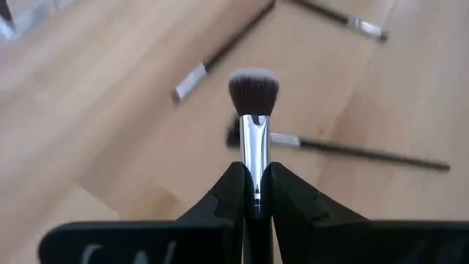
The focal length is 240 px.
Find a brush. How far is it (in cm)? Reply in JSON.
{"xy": [282, 139], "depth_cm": 16.9}
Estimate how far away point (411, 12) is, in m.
0.231
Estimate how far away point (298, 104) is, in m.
0.182
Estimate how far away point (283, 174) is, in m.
0.092
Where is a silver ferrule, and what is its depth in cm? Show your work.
Position in the image: (254, 124)
Opposite edges: (254, 116), (259, 213)
Apparent size = √((259 - 254)² + (213 - 116)²) = 97 px
True size ≈ 4.2 cm
Depth = focal length × true size / apparent size = 240 × 4.2 / 97 = 10.4 cm
